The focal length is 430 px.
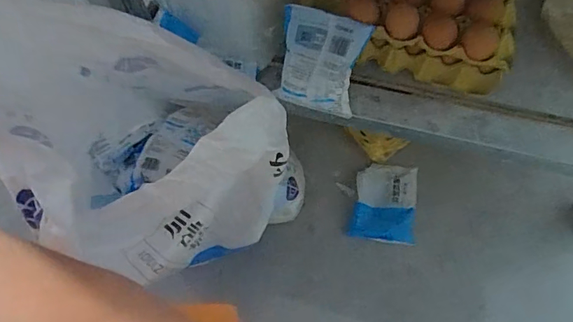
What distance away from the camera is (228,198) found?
18.10 inches

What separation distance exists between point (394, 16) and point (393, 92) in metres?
0.125

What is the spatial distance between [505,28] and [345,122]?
24.3cm

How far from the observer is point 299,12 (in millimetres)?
536

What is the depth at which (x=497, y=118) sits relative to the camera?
0.594 meters

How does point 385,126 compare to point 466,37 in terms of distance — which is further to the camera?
point 385,126

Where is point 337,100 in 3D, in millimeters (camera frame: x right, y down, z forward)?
(70, -83, 581)

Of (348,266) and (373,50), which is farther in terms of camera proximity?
(348,266)

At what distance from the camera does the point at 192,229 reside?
0.440m

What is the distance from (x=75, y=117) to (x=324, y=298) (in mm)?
482

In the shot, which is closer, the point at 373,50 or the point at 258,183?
the point at 258,183

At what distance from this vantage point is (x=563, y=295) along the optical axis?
2.301 ft

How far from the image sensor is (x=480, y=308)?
0.716 metres

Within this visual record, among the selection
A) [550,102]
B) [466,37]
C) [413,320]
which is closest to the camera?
[466,37]

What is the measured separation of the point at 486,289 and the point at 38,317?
67.8 cm

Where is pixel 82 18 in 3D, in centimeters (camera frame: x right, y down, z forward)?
(-17.3, -12.1, 36.6)

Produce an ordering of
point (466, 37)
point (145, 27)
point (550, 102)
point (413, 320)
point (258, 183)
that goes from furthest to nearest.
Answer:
point (413, 320) > point (550, 102) > point (466, 37) > point (258, 183) > point (145, 27)

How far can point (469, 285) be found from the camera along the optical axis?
0.728 m

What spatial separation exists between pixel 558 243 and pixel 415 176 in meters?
0.263

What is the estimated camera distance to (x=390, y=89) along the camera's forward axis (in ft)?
2.031

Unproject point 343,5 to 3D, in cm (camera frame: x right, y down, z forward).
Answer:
(7.5, -20.2, 54.7)

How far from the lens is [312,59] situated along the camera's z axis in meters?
0.574

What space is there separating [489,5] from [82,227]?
546mm
